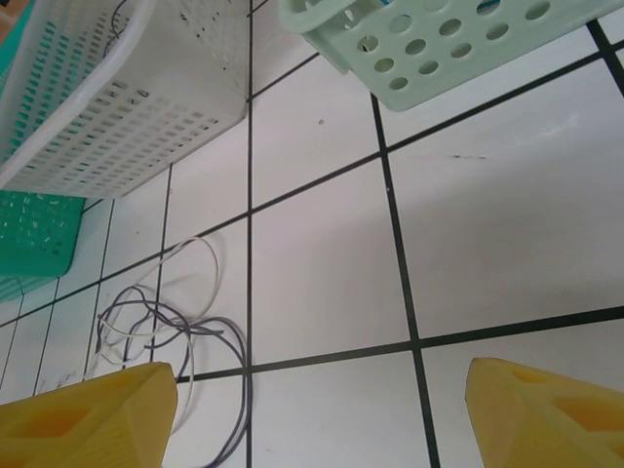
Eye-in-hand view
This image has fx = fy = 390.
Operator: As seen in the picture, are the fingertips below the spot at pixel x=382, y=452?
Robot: Nope.
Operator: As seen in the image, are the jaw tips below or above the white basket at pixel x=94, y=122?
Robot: Below.
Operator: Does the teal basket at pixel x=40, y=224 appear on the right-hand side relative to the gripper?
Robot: Nope.
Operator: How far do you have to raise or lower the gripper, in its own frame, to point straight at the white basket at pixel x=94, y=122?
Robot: Up: 0.029m.
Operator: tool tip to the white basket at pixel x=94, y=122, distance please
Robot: 0.238m.
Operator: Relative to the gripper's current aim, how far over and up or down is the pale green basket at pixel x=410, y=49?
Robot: Right: 0.040m; up: 0.072m.
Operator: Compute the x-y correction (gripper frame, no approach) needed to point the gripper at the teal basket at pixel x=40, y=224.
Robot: Left: 0.279m; down: 0.088m.
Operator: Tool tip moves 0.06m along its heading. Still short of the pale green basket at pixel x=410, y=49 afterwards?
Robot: Yep.
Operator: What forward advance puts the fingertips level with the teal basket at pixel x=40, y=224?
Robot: 0.284m.
